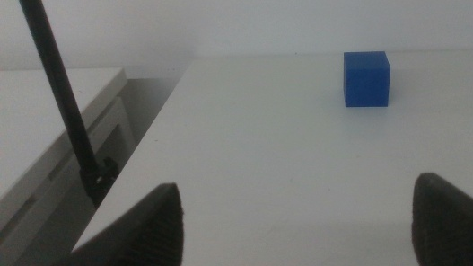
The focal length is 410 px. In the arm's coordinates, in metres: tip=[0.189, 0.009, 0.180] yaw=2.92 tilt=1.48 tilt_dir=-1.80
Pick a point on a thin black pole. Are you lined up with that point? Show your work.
Thin black pole: pixel (55, 68)
Spot straight below the gripper: below the picture
Error right in the picture ≈ -0.236 m
Error up in the picture ≈ 0.291 m
Picture right, in the arm's axes = (cos(yaw), sin(yaw)) = (cos(2.92), sin(2.92)) = (-0.976, 0.220)
Picture up, in the arm's axes = (-sin(yaw), cos(yaw)) = (-0.220, -0.976)
Move = error right × picture right + error up × picture up = -0.236 × (-0.976, 0.220) + 0.291 × (-0.220, -0.976) = (0.166, -0.336) m
New position = tip + move = (0.189, 0.009) + (0.166, -0.336) = (0.355, -0.327) m
Distance to move = √(0.166² + (-0.336)²) = 0.375 m
Lined up (within 0.02 m)? 0.375 ≥ 0.02, so no
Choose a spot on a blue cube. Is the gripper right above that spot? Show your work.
Blue cube: pixel (366, 78)
Spot straight below the gripper: below the picture
Error right in the picture ≈ 0.083 m
Error up in the picture ≈ 0.324 m
Picture right, in the arm's axes = (cos(yaw), sin(yaw)) = (cos(2.92), sin(2.92)) = (-0.976, 0.220)
Picture up, in the arm's axes = (-sin(yaw), cos(yaw)) = (-0.220, -0.976)
Move = error right × picture right + error up × picture up = 0.083 × (-0.976, 0.220) + 0.324 × (-0.220, -0.976) = (-0.152, -0.298) m
New position = tip + move = (0.189, 0.009) + (-0.152, -0.298) = (0.037, -0.289) m
Distance to move = √((-0.152)² + (-0.298)²) = 0.335 m
Lined up (within 0.02 m)? 0.335 ≥ 0.02, so no
